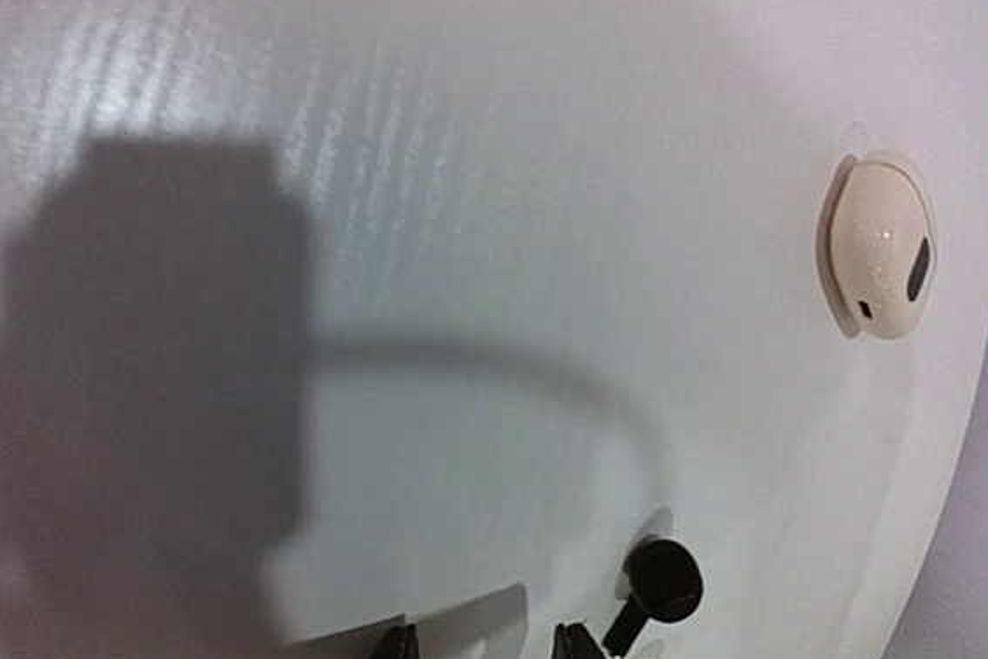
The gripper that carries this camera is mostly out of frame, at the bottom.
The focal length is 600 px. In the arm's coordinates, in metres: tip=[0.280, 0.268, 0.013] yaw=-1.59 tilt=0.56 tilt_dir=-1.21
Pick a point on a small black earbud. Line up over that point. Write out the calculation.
Small black earbud: pixel (668, 586)
Going straight down, the gripper lands at: (459, 624)
Error right in the picture ≈ 0.045 m
Error up in the picture ≈ -0.004 m
Picture right, in the arm's axes = (cos(yaw), sin(yaw)) = (cos(-1.59), sin(-1.59)) = (-0.019, -1.000)
Picture up, in the arm's axes = (-sin(yaw), cos(yaw)) = (1.000, -0.019)
Move = error right * picture right + error up * picture up = 0.045 * (-0.019, -1.000) + (-0.004) * (1.000, -0.019) = (-0.005, -0.045) m
Target = tip + move = (0.280, 0.268) + (-0.005, -0.045) = (0.275, 0.223) m
Length of the move = sqrt((-0.005)^2 + (-0.045)^2) = 0.045 m
Lined up already (within 0.02 m)? 0.045 >= 0.02, so no
